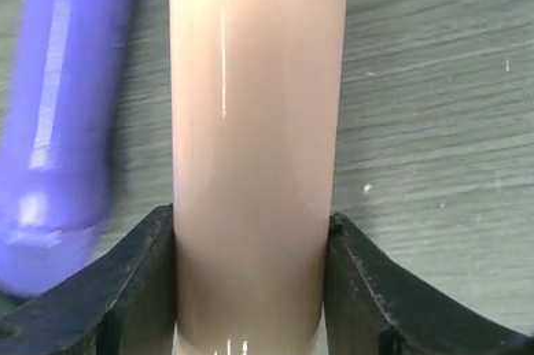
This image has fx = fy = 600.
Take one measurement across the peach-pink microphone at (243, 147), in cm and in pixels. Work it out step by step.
Physical size ≈ 3.1 cm
Edge pixels: (173, 147), (334, 148)
Size in pixels = sqrt((334 - 173)^2 + (148 - 147)^2) = 161 px
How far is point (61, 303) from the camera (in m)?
0.087
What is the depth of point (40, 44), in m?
0.193
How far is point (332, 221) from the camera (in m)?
0.138
